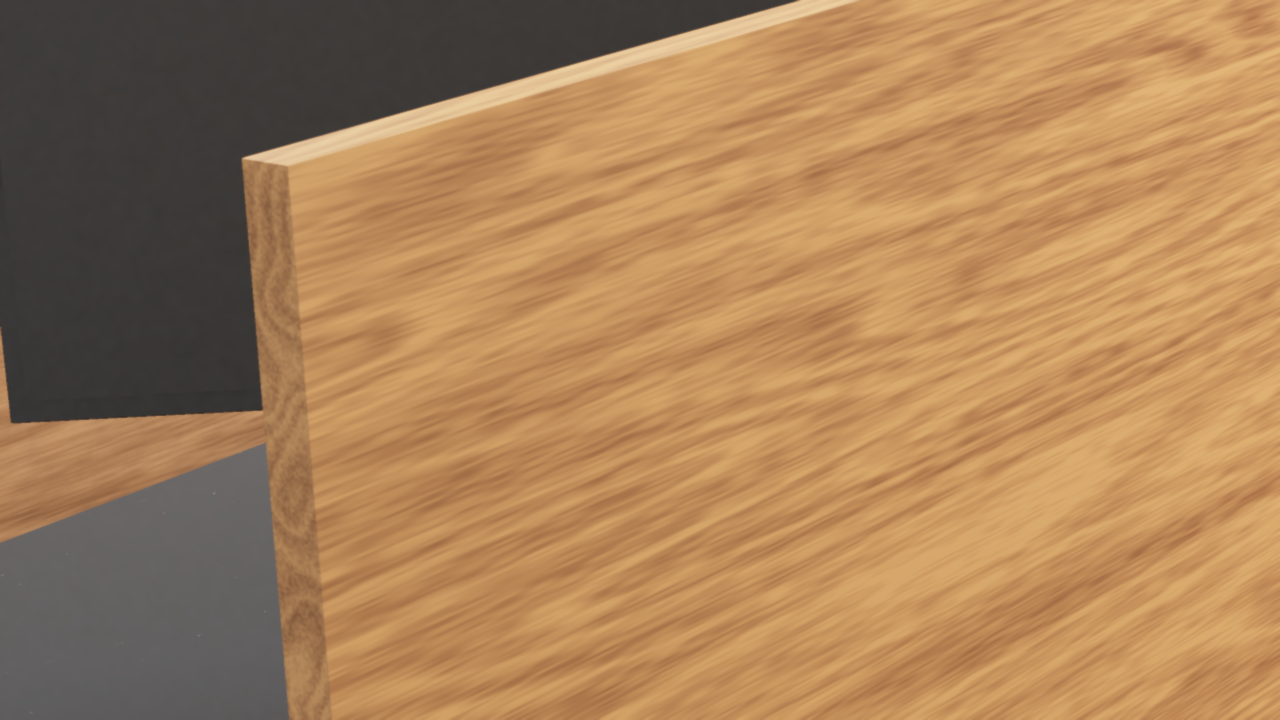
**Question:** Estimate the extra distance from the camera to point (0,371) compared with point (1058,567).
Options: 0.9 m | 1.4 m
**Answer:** 0.9 m

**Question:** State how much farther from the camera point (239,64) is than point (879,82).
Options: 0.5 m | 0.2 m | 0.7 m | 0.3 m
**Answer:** 0.3 m

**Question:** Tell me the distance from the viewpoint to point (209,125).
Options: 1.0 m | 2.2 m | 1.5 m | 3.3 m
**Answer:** 1.5 m

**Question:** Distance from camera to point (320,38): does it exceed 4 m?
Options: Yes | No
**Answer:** No

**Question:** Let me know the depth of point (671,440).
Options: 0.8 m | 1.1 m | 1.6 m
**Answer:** 1.1 m

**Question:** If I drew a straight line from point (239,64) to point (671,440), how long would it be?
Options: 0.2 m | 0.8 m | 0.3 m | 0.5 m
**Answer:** 0.5 m

